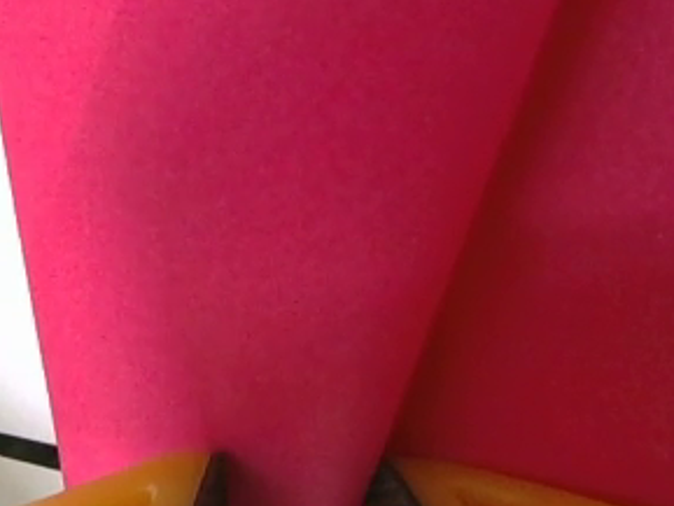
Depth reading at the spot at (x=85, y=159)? The camera is 9.0cm from the spot at (x=85, y=159).
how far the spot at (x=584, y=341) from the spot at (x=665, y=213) Somewhere around 1.3cm.
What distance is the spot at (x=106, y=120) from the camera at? I'd estimate 8.6cm.
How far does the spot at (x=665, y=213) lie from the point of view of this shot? It's 6.8cm away.
